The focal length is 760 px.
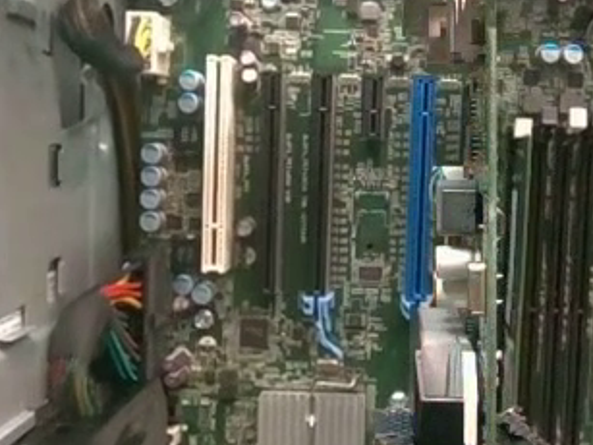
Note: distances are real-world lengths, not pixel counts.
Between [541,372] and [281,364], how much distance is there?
0.360ft

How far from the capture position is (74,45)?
0.258 metres

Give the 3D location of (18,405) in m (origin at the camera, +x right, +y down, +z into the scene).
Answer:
(-0.083, 0.055, 0.247)

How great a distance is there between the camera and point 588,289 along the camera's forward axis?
0.305 m

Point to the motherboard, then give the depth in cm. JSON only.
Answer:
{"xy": [362, 252], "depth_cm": 31.7}

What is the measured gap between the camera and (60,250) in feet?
0.902

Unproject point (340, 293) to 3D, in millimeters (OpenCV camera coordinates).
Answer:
(19, 29, 320)

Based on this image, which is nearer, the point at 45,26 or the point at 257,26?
the point at 45,26

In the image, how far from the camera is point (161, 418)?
11.87 inches

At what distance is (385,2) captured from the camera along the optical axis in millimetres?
307

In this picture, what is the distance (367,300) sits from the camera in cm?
31.9

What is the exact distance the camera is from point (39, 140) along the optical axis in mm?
255

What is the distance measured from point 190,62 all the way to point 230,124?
3.2cm

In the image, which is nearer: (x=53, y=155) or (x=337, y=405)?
(x=53, y=155)

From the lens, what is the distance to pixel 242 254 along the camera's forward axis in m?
0.322

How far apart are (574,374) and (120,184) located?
0.204 m

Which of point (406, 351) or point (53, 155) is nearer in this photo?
point (53, 155)

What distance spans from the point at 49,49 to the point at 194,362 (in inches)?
5.49
